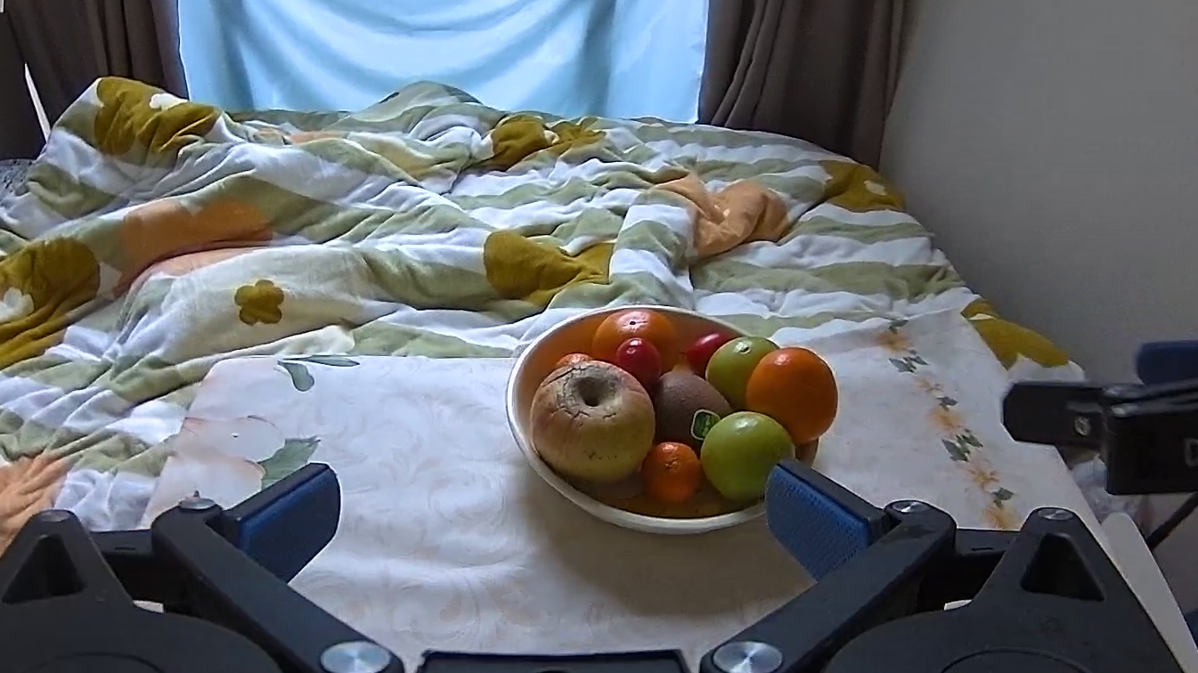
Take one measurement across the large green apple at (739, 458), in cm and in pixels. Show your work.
Actual size ≈ 5.0 cm
Endpoints: (716, 490), (769, 418)
Apparent size = √((769 - 716)² + (490 - 418)²) = 89 px
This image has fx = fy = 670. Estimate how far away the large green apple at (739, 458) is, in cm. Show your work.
Depth = focal length × actual size / apparent size = 670 × 5.0 / 89 = 37.6 cm
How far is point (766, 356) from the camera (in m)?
0.386
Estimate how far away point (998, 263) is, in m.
1.023
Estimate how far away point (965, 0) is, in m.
1.009
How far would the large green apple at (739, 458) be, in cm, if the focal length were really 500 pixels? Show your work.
Depth = focal length × actual size / apparent size = 500 × 5.0 / 89 = 28.1 cm
